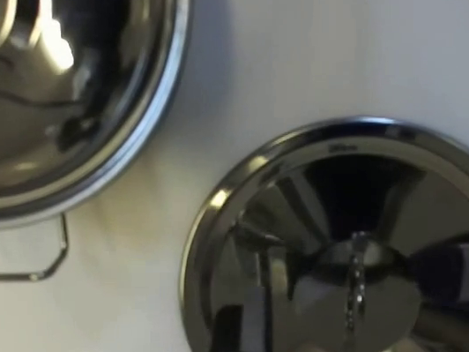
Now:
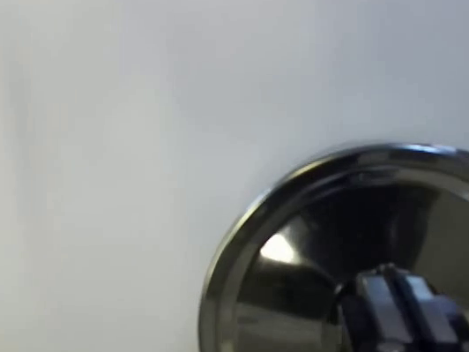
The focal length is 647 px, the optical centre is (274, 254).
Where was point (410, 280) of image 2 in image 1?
moved
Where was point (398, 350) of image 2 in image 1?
on the gripper
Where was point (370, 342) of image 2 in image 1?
on the gripper
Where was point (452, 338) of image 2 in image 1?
on the gripper
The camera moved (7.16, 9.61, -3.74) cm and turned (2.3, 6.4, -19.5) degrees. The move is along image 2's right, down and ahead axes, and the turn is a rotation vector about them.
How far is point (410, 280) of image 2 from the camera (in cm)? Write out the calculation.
Same point in image 1: it moved, so can't triangulate
Depth ≈ 16.8 cm
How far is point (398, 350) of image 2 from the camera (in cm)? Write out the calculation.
Same point in image 1: it moves with the camera, so can't triangulate
Depth ≈ 12.9 cm
